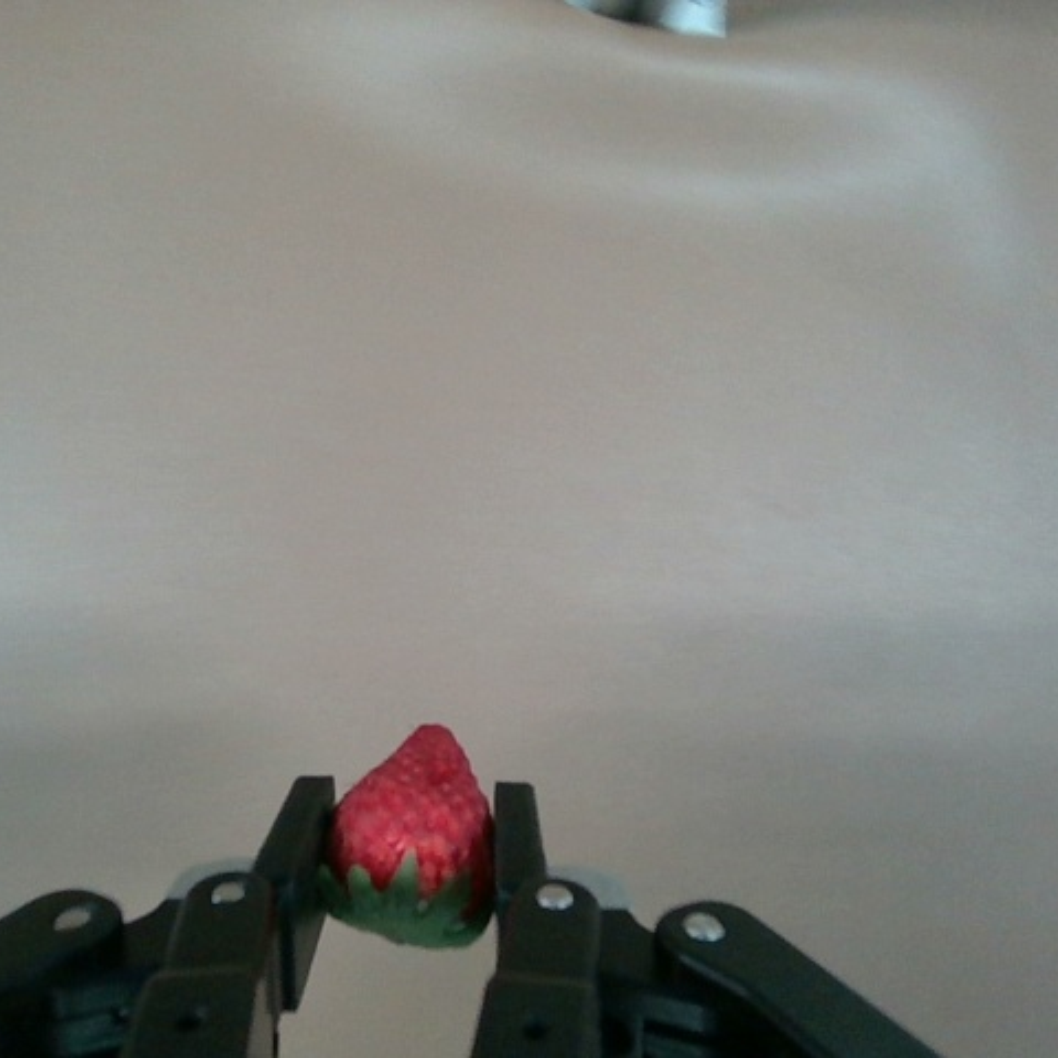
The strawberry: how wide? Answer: About 2.7 cm.
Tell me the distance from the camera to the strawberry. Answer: About 13.3 cm.
